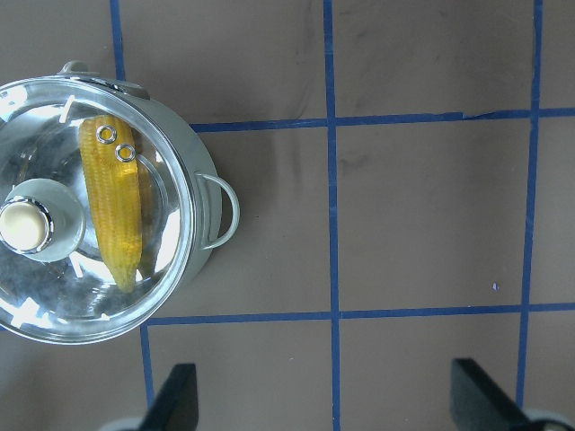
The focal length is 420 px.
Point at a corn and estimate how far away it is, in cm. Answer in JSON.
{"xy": [112, 186], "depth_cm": 40.8}
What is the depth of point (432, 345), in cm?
52.9
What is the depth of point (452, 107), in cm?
48.2
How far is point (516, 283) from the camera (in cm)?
51.5
